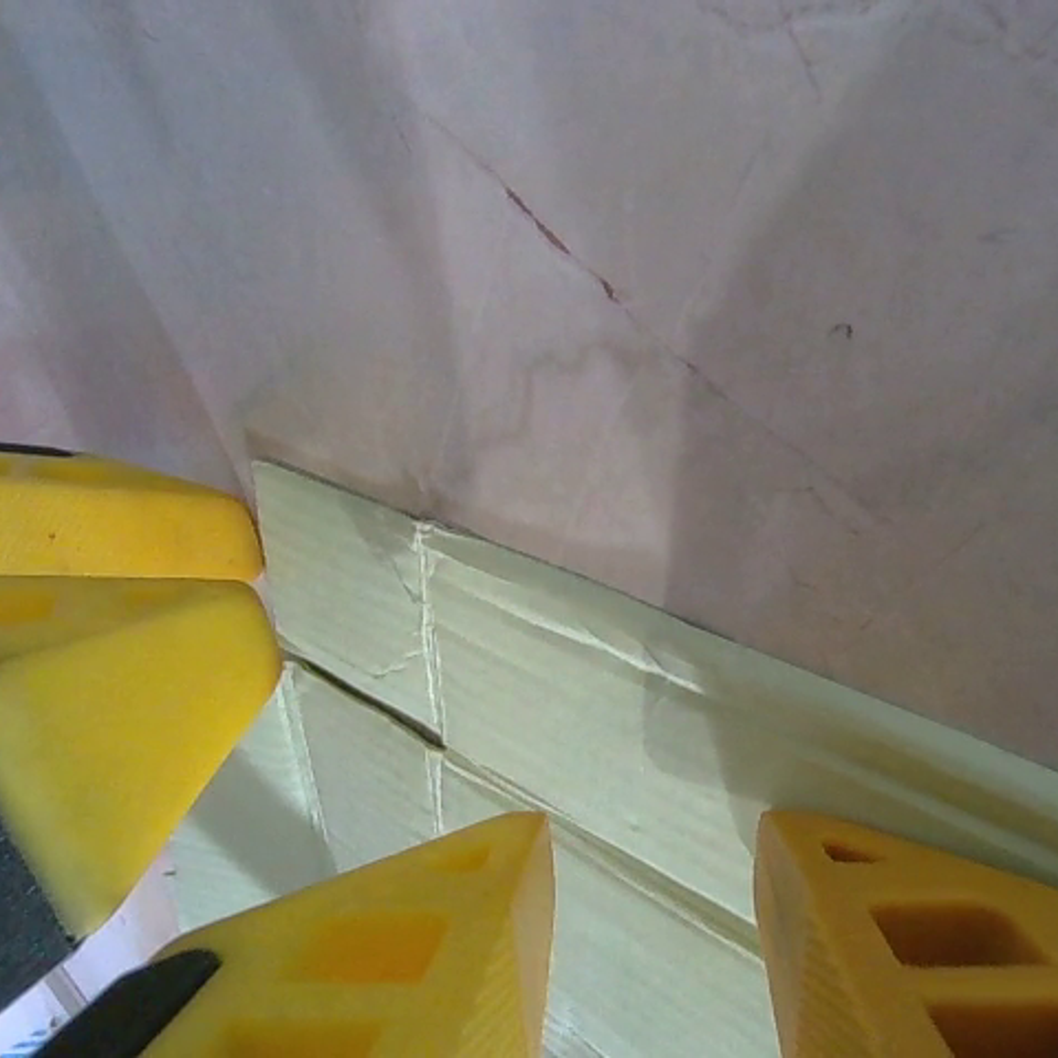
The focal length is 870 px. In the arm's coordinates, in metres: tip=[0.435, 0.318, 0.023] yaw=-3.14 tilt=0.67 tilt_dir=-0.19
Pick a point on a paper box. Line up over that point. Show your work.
Paper box: pixel (611, 717)
Spot straight below the gripper: (700, 820)
Gap right in the picture ~ -0.012 m
Gap up in the picture ~ 0.009 m
Picture right, in the arm's axes = (cos(yaw), sin(yaw)) = (cos(-3.14), sin(-3.14)) = (-1.000, -0.002)
Picture up, in the arm's axes = (-sin(yaw), cos(yaw)) = (0.002, -1.000)
Move = gap right * picture right + gap up * picture up = -0.012 * (-1.000, -0.002) + 0.009 * (0.002, -1.000) = (0.012, -0.009) m
Goal = tip + move = (0.435, 0.318) + (0.012, -0.009) = (0.447, 0.309) m
Distance to move = sqrt(0.012**2 + (-0.009)**2) = 0.015 m
Lined up before the move (within 0.02 m)? 0.015 < 0.02, so yes
